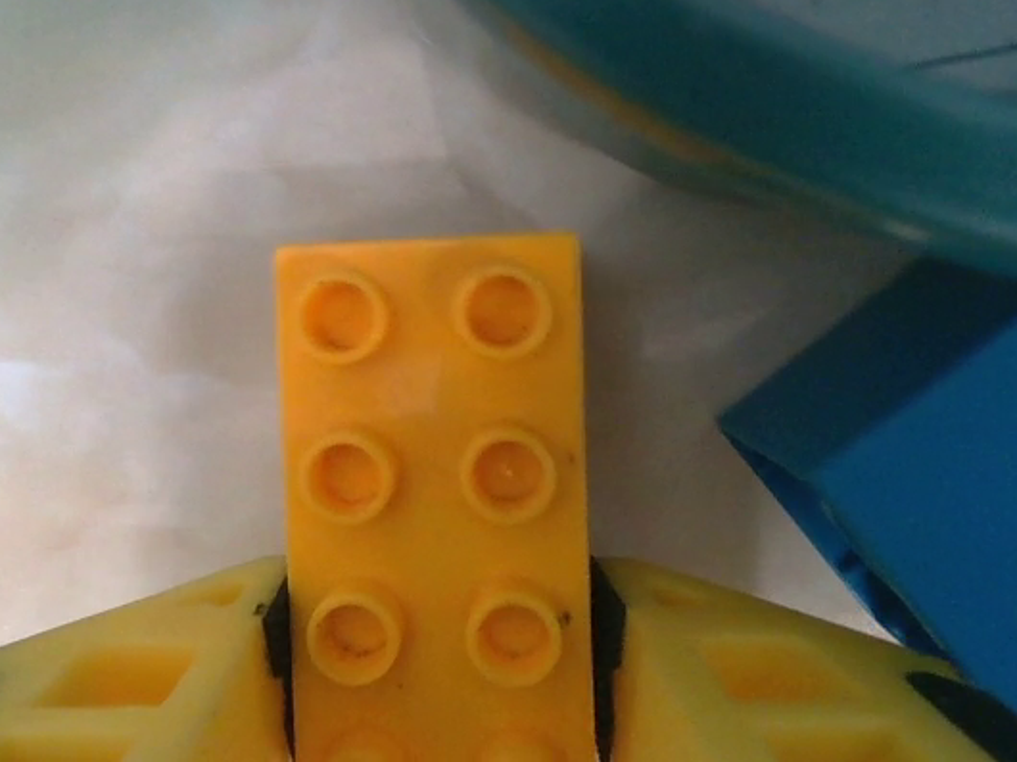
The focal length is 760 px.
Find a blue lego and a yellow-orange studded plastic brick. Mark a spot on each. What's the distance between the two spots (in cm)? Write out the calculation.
Blue lego: pixel (902, 440), depth ≈ 6.1 cm
Yellow-orange studded plastic brick: pixel (430, 354), depth ≈ 7.5 cm
Gap across the image ≈ 4.0 cm
Depth gap = 7.5 − 6.1 = 1.4 cm
Total distance = √(gap across the image² + depth gap²) = √(4.0² + 1.4²) = 4.2 cm
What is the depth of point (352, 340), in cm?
7.6
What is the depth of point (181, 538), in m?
0.10
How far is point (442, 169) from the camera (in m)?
0.10
